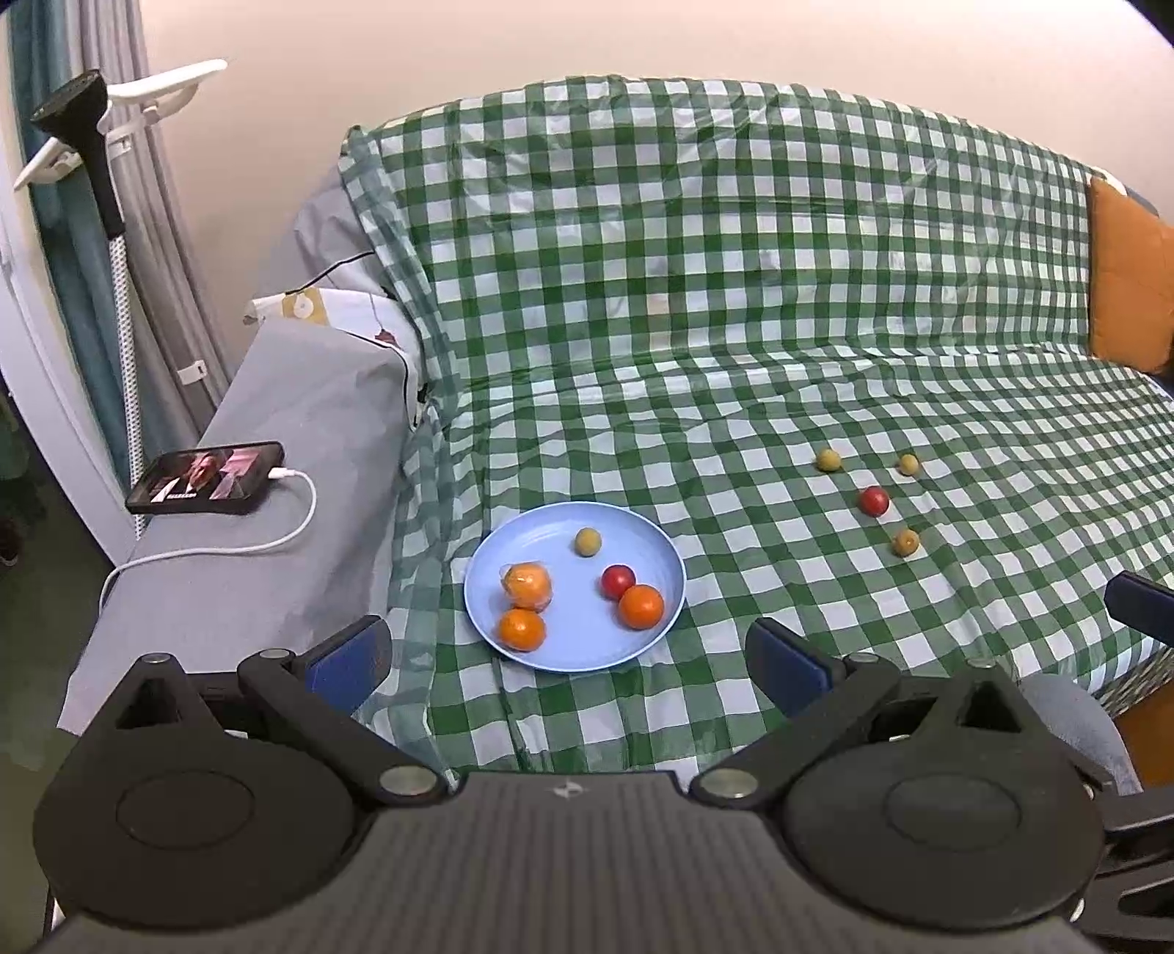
If this image were projected onto a see-through screen, is the phone on the right or left for viewers behind the screen?
1) left 2) right
2
Does nudging the phone on its left side, as the camera sees it, move it farther or closer, relative to the wrapped orange fruit seen at <527, 585>?
1) closer 2) farther
1
